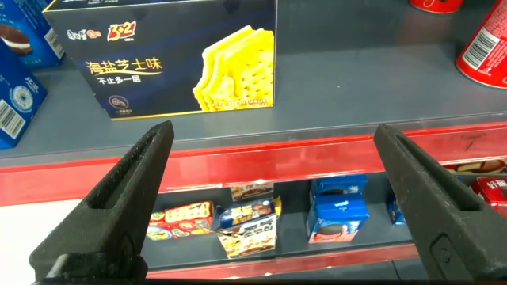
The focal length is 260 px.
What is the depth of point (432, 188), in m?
0.085
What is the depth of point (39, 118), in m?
0.252
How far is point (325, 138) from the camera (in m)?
0.234
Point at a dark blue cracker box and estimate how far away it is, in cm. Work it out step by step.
Location: (182, 64)
Endpoints: (74, 59), (274, 59)
Apparent size = 274 - 74 = 200 px
True size ≈ 15.7 cm
Depth = focal length * true size / apparent size = 260 * 15.7 / 200 = 20.4 cm
